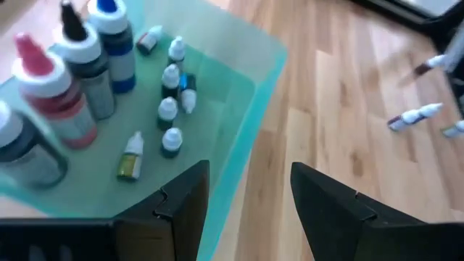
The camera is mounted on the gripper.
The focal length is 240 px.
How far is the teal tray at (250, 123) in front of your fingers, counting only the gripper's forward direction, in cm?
18.5
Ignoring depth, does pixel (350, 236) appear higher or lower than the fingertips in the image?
lower
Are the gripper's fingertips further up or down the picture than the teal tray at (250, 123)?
down
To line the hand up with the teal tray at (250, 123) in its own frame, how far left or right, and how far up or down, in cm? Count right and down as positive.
(1.0, 3.4)
